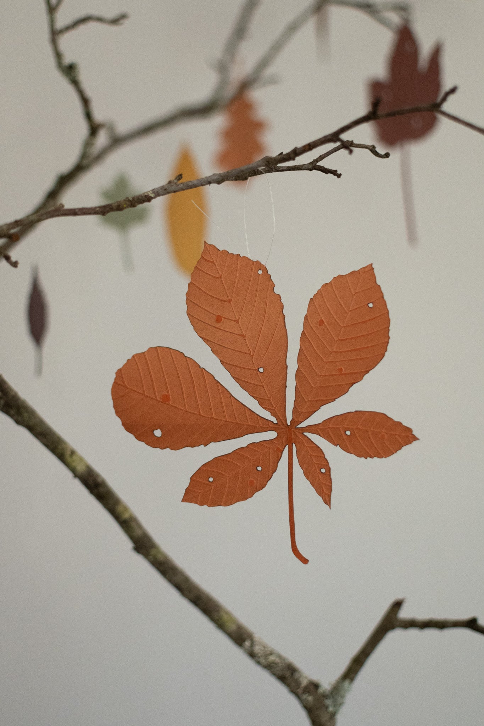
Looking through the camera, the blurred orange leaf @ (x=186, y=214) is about 13.7 in away.
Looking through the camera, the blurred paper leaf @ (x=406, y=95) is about 12.0 in away.
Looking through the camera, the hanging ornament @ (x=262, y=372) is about 8.5 in away.
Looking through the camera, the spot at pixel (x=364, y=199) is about 13.0 in away.
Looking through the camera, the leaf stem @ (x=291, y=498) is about 8.9 in away.
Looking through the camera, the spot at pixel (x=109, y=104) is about 13.4 in away.
